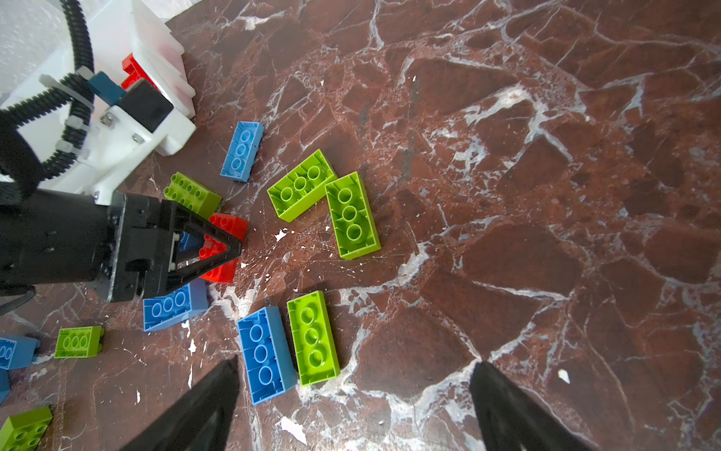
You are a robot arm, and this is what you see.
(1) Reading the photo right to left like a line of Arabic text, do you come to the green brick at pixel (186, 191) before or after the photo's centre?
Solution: after
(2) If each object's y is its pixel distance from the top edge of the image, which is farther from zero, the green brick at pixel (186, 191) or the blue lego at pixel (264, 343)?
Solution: the blue lego
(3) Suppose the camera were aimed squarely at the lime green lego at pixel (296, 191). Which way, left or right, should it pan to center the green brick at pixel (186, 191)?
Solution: left
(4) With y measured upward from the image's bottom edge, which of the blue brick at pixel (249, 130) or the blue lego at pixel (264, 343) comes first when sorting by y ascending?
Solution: the blue lego
